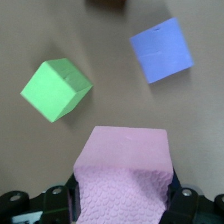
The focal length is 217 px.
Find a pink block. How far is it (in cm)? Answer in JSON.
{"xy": [125, 154], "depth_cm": 15.3}
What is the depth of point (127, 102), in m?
0.337
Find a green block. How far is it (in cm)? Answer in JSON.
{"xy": [56, 88], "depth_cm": 28.4}
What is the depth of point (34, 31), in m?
0.334
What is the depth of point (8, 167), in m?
0.400
